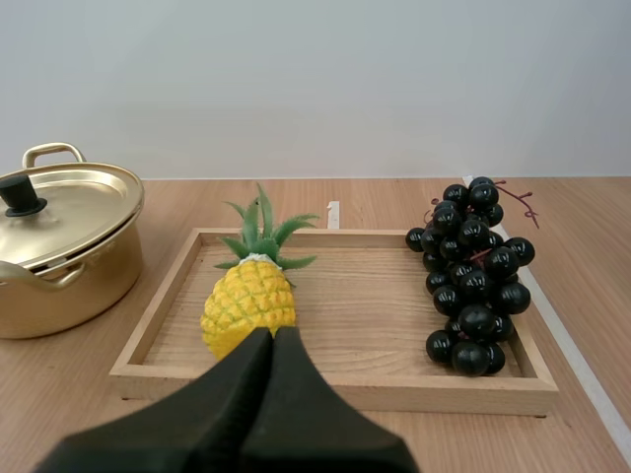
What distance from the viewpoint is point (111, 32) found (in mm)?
397

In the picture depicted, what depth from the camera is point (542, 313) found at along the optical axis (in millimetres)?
287

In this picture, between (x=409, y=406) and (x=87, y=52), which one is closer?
(x=409, y=406)

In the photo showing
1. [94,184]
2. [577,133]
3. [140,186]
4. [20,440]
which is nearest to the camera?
[20,440]

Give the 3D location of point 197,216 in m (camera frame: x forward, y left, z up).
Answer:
(0.421, 0.133, 0.027)

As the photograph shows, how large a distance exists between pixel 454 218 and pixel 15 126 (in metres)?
0.523

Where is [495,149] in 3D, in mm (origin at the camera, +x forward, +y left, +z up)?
(451, -211, 108)

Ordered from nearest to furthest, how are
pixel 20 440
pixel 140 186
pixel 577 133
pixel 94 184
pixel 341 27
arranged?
pixel 20 440
pixel 140 186
pixel 94 184
pixel 341 27
pixel 577 133

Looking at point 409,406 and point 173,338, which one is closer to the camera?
point 409,406

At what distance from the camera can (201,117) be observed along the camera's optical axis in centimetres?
44.8

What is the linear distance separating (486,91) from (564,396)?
12.54 inches

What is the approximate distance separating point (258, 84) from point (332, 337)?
0.296 m

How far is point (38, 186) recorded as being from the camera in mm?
340

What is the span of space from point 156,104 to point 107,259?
237mm

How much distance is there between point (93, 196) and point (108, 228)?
0.220 ft

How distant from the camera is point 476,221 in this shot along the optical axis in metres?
0.262

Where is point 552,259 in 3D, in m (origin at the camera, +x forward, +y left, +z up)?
(0.339, -0.210, -0.017)

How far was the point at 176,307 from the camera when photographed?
29.4cm

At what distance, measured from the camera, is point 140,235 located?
394 mm

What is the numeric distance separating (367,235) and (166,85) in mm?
288

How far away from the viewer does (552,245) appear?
13.97 inches

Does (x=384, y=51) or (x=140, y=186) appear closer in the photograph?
(x=140, y=186)

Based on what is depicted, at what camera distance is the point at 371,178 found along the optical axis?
479 millimetres
